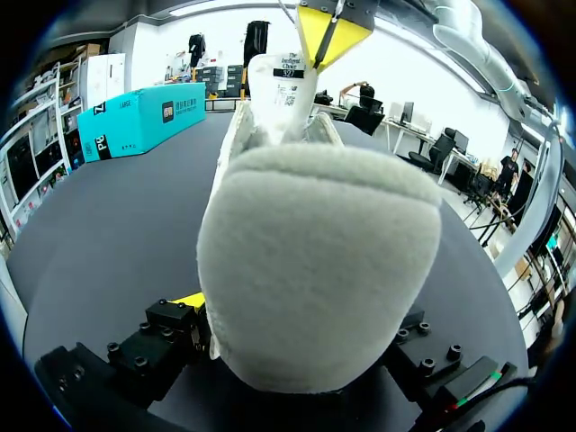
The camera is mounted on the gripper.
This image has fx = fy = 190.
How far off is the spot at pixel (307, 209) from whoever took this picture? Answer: 4 centimeters
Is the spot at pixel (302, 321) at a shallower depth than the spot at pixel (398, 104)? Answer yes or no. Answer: yes
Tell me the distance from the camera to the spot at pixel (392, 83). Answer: 222 centimeters
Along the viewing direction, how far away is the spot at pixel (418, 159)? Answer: 215 centimeters
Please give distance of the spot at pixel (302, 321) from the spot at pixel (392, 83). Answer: 370 centimeters
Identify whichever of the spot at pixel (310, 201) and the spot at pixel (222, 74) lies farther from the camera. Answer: the spot at pixel (222, 74)
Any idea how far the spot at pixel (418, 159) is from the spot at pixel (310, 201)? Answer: 297 centimeters
